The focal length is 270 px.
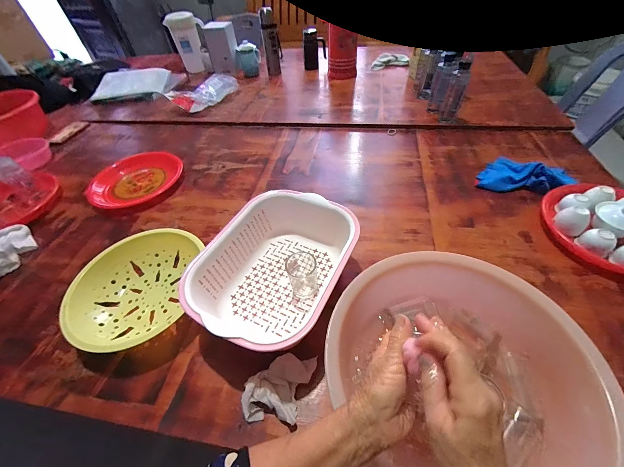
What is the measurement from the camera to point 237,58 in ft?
4.370

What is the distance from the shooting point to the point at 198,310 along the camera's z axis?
0.398 metres

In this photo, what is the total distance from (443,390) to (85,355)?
22.69 inches

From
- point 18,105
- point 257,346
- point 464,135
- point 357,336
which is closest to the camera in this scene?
point 257,346

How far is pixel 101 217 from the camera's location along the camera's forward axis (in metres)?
0.715

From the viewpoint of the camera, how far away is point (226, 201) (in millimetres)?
723

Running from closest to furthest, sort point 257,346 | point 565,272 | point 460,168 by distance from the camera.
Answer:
1. point 257,346
2. point 565,272
3. point 460,168

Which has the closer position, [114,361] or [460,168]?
[114,361]

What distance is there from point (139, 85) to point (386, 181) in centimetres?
136.6

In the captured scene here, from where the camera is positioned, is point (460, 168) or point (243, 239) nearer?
point (243, 239)

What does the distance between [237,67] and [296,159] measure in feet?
2.908

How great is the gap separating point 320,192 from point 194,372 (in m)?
0.489

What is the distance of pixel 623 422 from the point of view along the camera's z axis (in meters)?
0.278

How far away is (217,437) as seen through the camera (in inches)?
15.27

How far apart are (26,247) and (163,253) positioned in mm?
361

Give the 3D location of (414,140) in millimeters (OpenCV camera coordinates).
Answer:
(327, -298, 843)

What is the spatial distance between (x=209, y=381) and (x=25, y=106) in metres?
1.301

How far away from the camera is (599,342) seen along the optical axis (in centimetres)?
42.6

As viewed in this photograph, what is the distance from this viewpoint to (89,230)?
27.15 inches

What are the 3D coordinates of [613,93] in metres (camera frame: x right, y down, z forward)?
(1.142, -0.532, 1.004)

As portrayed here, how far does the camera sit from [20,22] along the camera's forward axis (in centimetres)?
171.5

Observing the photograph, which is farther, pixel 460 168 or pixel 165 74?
pixel 165 74

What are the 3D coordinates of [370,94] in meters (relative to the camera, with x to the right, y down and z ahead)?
(0.234, -0.562, 1.064)
